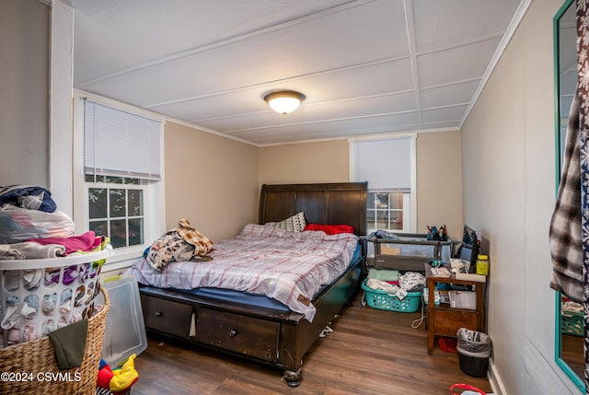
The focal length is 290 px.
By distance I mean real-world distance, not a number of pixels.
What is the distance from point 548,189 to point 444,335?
1.75 metres

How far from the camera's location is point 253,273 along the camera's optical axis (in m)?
2.36

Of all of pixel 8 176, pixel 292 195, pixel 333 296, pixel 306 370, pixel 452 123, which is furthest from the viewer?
pixel 292 195

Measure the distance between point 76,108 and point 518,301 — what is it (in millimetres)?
3729

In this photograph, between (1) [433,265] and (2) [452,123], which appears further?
(2) [452,123]

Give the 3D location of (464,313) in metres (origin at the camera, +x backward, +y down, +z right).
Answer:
(-2.41, 0.98, 1.44)

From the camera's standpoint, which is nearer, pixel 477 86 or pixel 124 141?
pixel 477 86

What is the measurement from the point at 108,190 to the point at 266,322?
2213mm

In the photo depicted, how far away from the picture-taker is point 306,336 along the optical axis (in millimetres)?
2221

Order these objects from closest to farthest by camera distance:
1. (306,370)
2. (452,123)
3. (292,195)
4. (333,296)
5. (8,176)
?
1. (8,176)
2. (306,370)
3. (333,296)
4. (452,123)
5. (292,195)

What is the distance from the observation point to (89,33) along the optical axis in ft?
5.73

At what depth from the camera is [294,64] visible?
2158mm

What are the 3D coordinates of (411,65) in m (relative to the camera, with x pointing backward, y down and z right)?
(-2.18, -1.01, 0.90)

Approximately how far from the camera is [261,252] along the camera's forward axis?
3279mm

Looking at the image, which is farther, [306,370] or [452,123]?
[452,123]

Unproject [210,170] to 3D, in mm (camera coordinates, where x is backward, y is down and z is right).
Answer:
(-4176, -391, -1232)

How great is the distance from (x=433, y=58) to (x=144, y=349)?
337cm

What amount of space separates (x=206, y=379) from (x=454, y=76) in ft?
10.2

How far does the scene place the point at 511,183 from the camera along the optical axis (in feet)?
5.74

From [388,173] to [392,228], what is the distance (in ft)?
2.87

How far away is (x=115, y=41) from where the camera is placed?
1.84 m

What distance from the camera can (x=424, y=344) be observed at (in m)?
2.64

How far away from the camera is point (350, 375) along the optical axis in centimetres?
218
